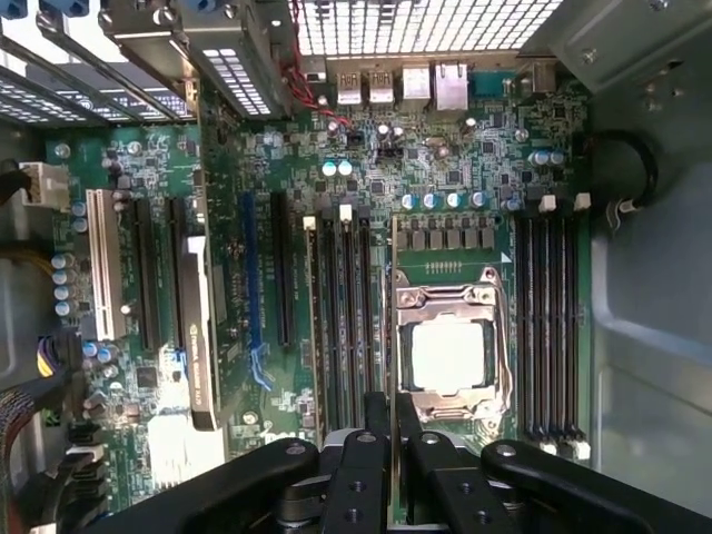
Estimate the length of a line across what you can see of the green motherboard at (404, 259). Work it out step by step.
True size: about 31.7 cm
Edges: (70, 312), (588, 230)
Apparent size = sqrt((588 - 70)^2 + (312 - 230)^2) = 524 px
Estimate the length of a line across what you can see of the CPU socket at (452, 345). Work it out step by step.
True size: about 8.1 cm
Edges: (448, 286), (457, 418)
Apparent size = sqrt((457 - 448)^2 + (418 - 286)^2) = 132 px
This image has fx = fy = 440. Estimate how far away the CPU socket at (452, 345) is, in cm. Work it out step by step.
Distance = focal length * true size / apparent size = 440 * 8.1 / 132 = 27.0 cm
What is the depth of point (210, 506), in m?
0.079
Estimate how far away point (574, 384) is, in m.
0.270
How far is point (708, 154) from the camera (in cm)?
17.9
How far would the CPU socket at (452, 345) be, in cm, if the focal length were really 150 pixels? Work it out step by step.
Distance = focal length * true size / apparent size = 150 * 8.1 / 132 = 9.2 cm
